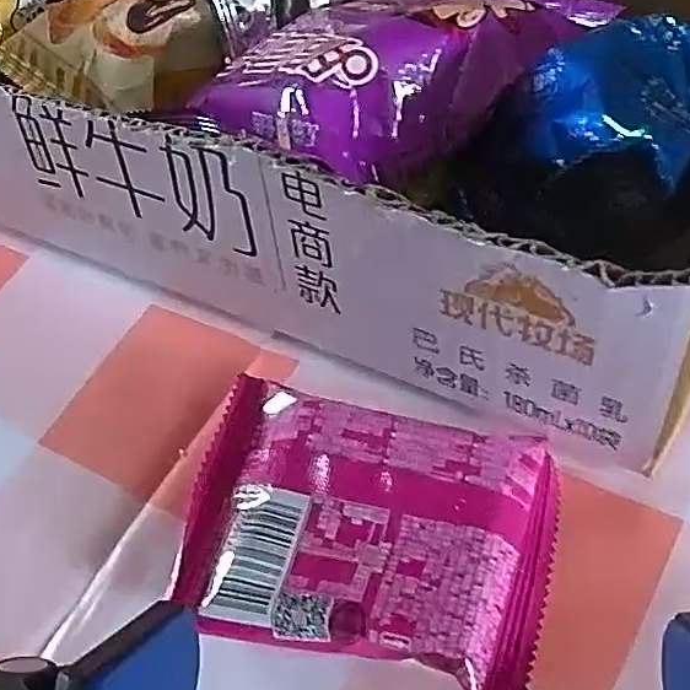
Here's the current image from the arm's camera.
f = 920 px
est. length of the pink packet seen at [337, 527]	3.3 inches.
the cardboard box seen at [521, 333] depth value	7.8 inches.
